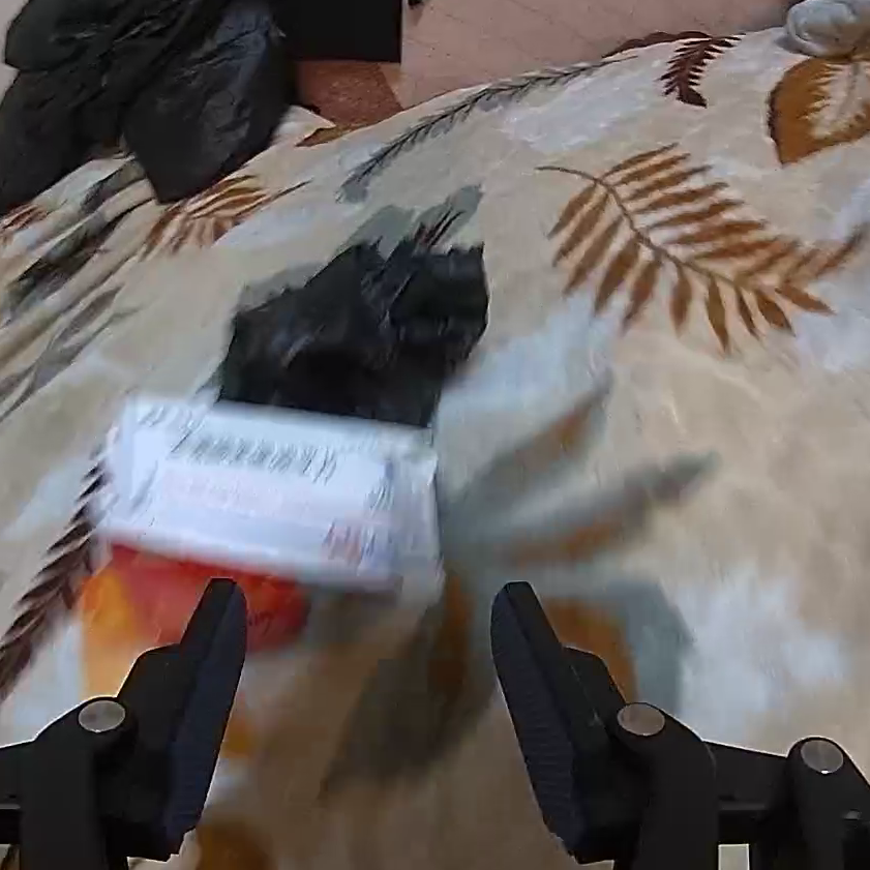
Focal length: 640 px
Measured across, the black trash bag at (368, 343) comes to 76 millimetres.
